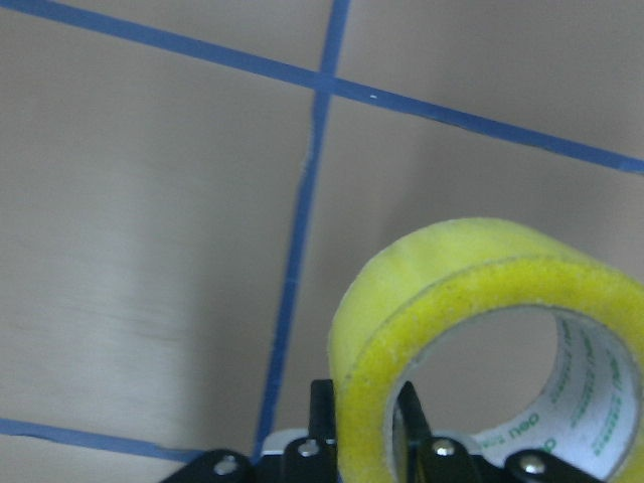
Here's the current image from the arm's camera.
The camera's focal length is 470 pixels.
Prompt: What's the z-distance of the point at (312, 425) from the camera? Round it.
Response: around 13cm

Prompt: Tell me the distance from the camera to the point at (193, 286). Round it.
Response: around 28cm

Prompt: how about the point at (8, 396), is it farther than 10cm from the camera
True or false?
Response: true

